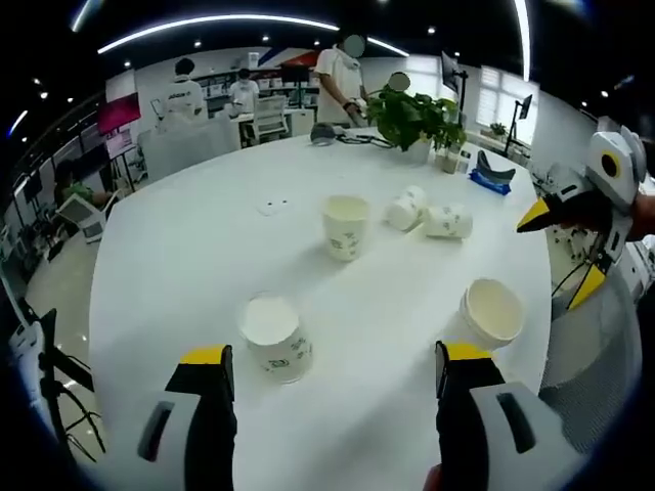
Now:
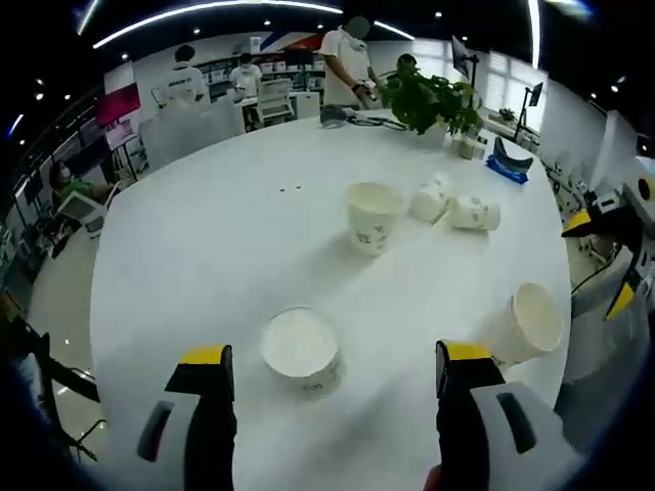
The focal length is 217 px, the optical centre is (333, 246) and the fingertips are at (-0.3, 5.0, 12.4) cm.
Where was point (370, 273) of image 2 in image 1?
[342, 277]
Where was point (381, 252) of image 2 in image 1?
[354, 257]
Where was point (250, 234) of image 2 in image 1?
[238, 242]
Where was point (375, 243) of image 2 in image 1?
[347, 249]
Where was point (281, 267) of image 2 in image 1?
[264, 270]
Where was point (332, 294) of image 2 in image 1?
[306, 294]
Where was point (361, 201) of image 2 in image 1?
[333, 209]
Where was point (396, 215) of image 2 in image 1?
[365, 223]
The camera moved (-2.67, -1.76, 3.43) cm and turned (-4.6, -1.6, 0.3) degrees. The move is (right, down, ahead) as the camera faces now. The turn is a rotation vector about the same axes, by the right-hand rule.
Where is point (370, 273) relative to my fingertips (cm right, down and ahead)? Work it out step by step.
Match in image 1: (342, 277)
Lens distortion: small
Without the rotation = (342, 277) rotated by (4.6, 1.6, -0.3) degrees = (348, 259)
Shift in x = 348 - 370 = -22 px
Pixels from centre = 348 - 333 = 15 px
Depth = (focal length * move right - pixels from centre * move ahead) / shift = (217 * (-2.67) - 15 * 3.43) / (-22) = (-579.39 - 51.45) / (-22) = -630.84 / (-22) = 28.7 cm
Right of the camera ≈ 5.0 cm
Down from the camera ≈ 3.7 cm
From the fingertips = (right, down, depth) - fingertips = (5.0, 3.7, 28.7) - (-0.3, 5.0, 12.4) = (5.3, -1.3, 16.3) cm
Between the fingers? no
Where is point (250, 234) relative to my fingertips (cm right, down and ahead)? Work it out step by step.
Match in image 1: (238, 242)
Lens distortion: small
Without the rotation = (238, 242) rotated by (4.6, 1.6, -0.3) degrees = (245, 225)
Shift in y = 225 - 234 = -9 px, too small to triangulate
Depth ≈ 33.6 cm
Right of the camera ≈ -13.6 cm
Down from the camera ≈ -1.9 cm
From the fingertips = (right, down, depth) - fingertips = (-13.6, -1.9, 33.6) - (-0.3, 5.0, 12.4) = (-13.3, -6.9, 21.2) cm
Between the fingers? no
